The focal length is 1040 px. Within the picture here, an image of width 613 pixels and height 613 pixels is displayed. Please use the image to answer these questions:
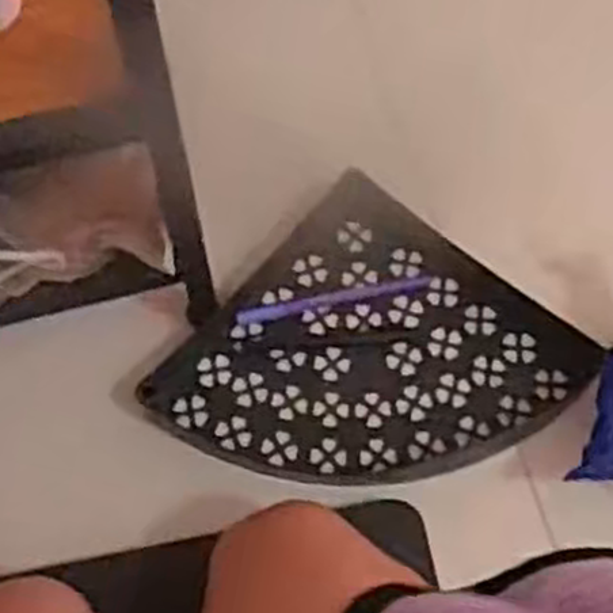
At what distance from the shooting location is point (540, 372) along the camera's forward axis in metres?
0.82

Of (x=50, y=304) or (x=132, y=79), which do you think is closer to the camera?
(x=132, y=79)

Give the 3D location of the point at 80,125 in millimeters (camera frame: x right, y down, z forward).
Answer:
(-130, -104, 612)

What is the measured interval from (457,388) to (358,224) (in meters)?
0.16

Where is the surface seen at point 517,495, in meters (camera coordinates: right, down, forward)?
(0.162, 0.145, 0.787)

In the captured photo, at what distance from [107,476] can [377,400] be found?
21.9 cm

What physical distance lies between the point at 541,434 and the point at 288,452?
19.8 centimetres

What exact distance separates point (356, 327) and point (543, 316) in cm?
14.9

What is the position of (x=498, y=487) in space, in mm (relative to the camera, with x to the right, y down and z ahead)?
(148, 139, 790)

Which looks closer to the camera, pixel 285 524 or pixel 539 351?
pixel 285 524

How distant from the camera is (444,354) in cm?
82.6

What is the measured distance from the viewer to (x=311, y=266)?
857 mm

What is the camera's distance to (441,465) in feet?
2.61

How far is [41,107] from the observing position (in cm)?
59.0

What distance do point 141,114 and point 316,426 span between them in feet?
0.92

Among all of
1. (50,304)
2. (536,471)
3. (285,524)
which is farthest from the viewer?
(536,471)

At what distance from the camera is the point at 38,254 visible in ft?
2.27

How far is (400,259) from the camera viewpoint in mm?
846

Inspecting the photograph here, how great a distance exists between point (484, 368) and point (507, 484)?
9.4 centimetres

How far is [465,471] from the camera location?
79.5cm

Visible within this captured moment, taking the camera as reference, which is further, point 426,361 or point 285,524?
point 426,361

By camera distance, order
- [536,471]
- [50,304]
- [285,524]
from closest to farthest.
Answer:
[285,524]
[50,304]
[536,471]

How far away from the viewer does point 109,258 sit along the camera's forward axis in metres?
0.70
